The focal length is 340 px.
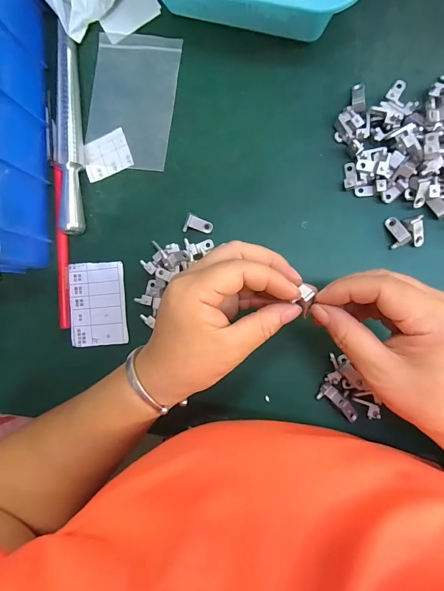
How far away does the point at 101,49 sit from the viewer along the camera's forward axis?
324 mm

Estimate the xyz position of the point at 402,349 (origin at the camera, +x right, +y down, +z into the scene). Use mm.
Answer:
(103, 31, 196)

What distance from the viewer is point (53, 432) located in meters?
0.24

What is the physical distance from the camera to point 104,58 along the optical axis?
1.065 feet

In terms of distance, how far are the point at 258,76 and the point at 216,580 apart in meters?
0.36

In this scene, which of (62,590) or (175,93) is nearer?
(62,590)

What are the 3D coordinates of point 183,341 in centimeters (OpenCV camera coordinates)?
(-2.3, 2.8, 20.9)

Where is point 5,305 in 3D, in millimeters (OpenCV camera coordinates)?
(-221, 10, 351)

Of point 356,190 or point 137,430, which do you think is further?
point 356,190

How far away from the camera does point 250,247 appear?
229mm

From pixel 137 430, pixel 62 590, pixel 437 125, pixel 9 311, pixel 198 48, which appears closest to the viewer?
pixel 62 590

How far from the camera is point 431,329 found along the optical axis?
183 millimetres

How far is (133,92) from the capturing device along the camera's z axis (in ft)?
1.05

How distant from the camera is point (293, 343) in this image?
30.1 cm

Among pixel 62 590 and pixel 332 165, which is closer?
pixel 62 590

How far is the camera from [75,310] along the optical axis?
0.33 m

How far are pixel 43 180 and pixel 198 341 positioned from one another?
0.762 ft

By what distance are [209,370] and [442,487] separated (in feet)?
0.50

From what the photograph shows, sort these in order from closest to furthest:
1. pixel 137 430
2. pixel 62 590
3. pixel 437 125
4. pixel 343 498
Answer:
1. pixel 62 590
2. pixel 343 498
3. pixel 137 430
4. pixel 437 125

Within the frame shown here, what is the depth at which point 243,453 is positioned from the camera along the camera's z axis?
200 mm

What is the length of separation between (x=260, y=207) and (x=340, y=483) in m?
0.22

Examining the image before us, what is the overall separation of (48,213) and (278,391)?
10.60 inches
